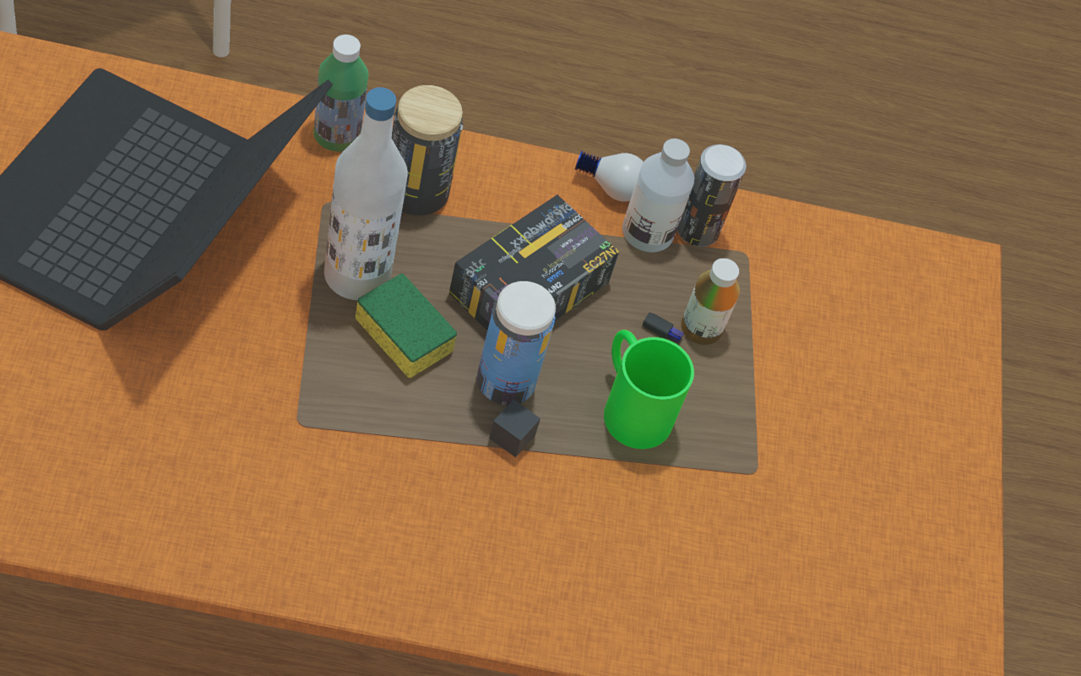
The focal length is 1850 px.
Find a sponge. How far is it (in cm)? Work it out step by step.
Position in the image: (405, 325)
Edge pixels: (374, 289), (437, 360)
Span in the image = sqrt((437 - 374)^2 + (360 - 289)^2) = 95 px
Real span ≈ 10.7 cm
Depth = focal length * real span / span in the image = 1850 * 10.7 / 95 = 208.4 cm
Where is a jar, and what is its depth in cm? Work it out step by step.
Position in the image: (516, 342)
Edge pixels: (487, 334), (545, 352)
Span in the image = sqrt((545 - 487)^2 + (352 - 334)^2) = 61 px
Real span ≈ 6.4 cm
Depth = focal length * real span / span in the image = 1850 * 6.4 / 61 = 194.1 cm
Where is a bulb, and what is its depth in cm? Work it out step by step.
Position in the image: (612, 172)
Edge pixels: (577, 161), (636, 181)
Span in the image = sqrt((636 - 577)^2 + (181 - 161)^2) = 62 px
Real span ≈ 7.7 cm
Depth = focal length * real span / span in the image = 1850 * 7.7 / 62 = 229.8 cm
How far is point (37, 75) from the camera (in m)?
2.186
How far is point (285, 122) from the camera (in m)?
2.035
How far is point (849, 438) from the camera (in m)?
2.085
